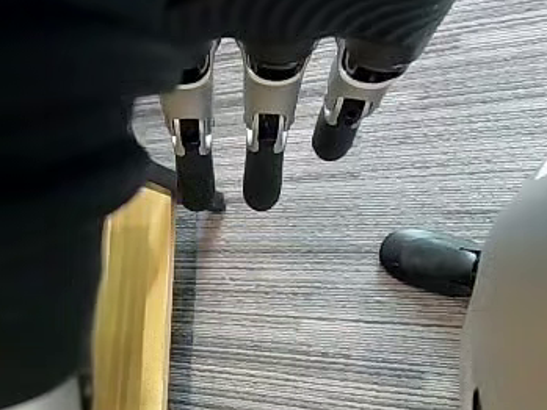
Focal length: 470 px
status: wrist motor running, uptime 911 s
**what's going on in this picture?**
a robot hand with black-tipped metallic fingers is reaching over a grey streaky surface, with a yellow object on the left and a pale rounded shape on the right.

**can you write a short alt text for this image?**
black-tipped robot fingers hang over a grey striped surface beside a yellow object.

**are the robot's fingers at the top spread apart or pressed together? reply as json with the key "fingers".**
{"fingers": "spread apart"}

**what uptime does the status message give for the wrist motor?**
the wrist motor's uptime is 911 s.

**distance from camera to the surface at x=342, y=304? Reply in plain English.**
The camera is 56.8 centimeters from the surface at x=342, y=304.

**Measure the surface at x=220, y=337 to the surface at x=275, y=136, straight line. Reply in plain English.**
Roughly 50.1 centimeters in a straight line.

